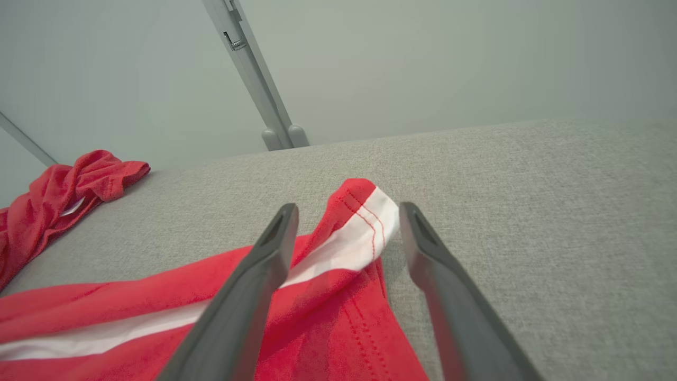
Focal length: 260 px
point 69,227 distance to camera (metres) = 0.277
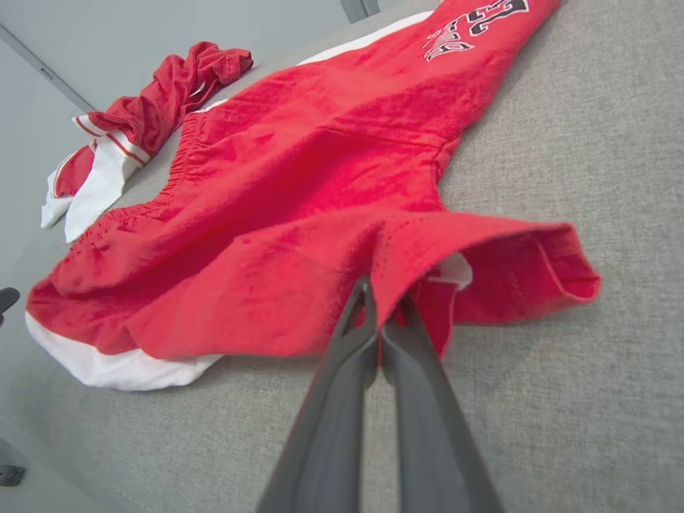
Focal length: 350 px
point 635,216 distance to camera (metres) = 0.108
